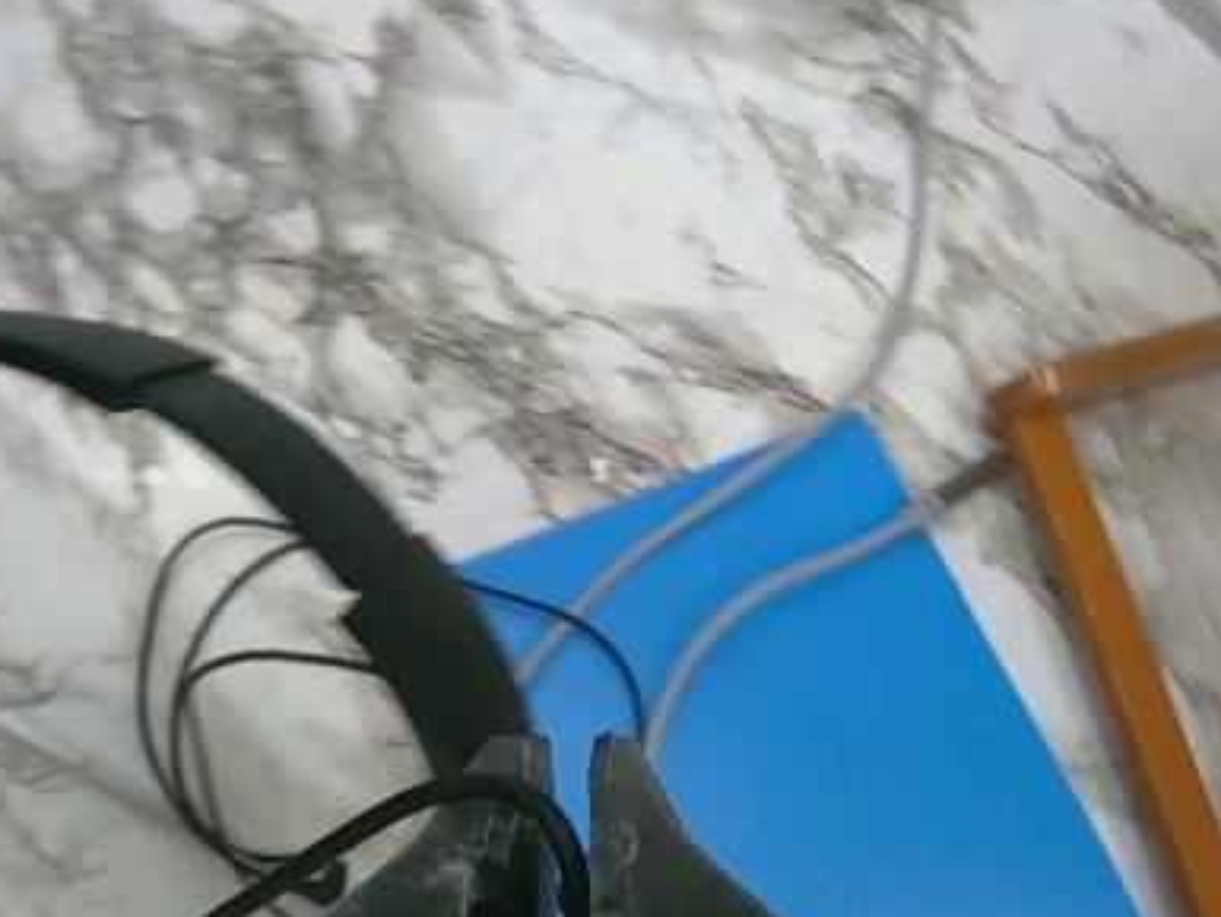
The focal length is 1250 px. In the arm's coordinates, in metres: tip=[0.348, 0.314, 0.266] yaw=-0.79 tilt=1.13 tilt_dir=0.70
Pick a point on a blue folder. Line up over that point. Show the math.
Blue folder: pixel (857, 763)
Spot straight below the gripper: (482, 859)
Offset right in the image ≈ 0.118 m
Offset up in the image ≈ 0.028 m
Image right, in the arm's axes = (cos(yaw), sin(yaw)) = (cos(-0.79), sin(-0.79)) = (0.704, -0.710)
Image up, in the arm's axes = (-sin(yaw), cos(yaw)) = (0.710, 0.704)
Move = offset right · image right + offset up · image up = 0.118 · (0.704, -0.710) + 0.028 · (0.710, 0.704) = (0.103, -0.064) m
New position = tip + move = (0.348, 0.314) + (0.103, -0.064) = (0.451, 0.250) m
Length of the move = √(0.103² + (-0.064)²) = 0.121 m
Lined up before moving (within 0.02 m)? 0.121 ≥ 0.02, so no
